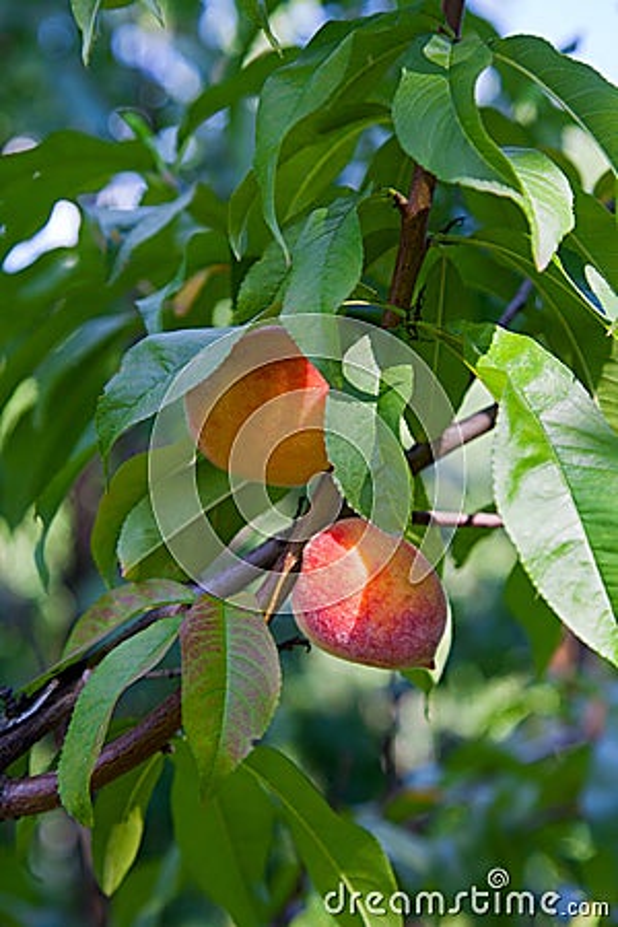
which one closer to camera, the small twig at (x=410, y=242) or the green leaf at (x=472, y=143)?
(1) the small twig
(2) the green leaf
2
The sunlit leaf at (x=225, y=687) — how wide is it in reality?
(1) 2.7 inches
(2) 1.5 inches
2
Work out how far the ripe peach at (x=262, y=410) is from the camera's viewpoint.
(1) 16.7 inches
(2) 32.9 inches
2
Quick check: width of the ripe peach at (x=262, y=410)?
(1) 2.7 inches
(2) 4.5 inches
1
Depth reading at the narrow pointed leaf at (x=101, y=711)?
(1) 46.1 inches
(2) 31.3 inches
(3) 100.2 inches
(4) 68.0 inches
2
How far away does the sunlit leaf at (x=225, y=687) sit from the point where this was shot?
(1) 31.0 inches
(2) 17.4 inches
1
